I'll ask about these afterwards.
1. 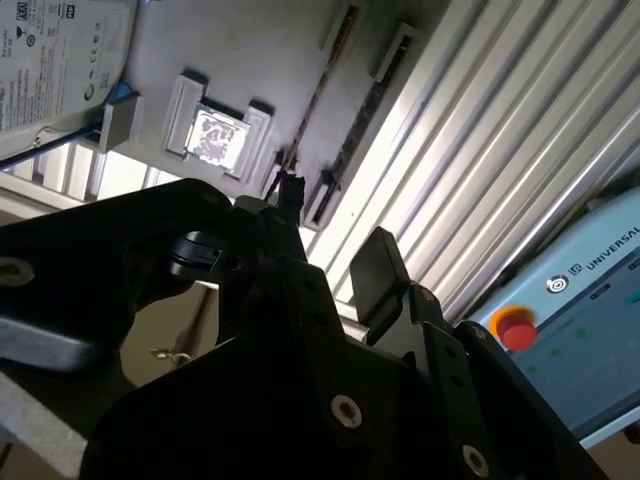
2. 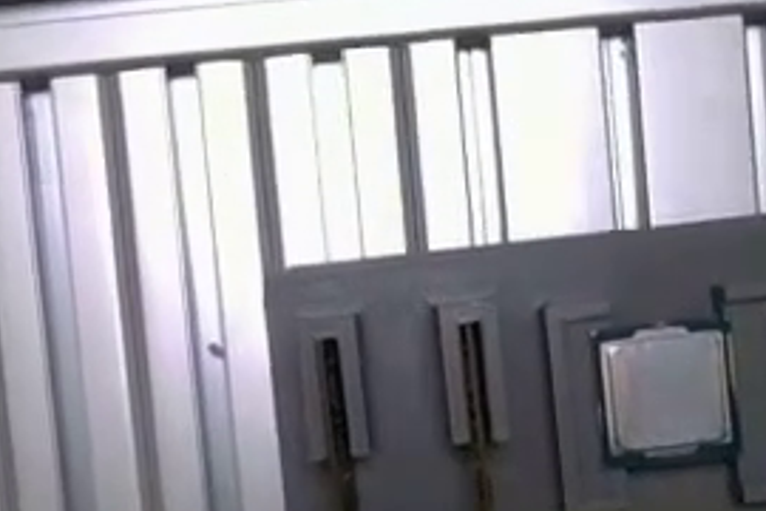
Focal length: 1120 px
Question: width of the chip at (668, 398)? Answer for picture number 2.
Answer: About 3.4 centimetres, judging by the image.

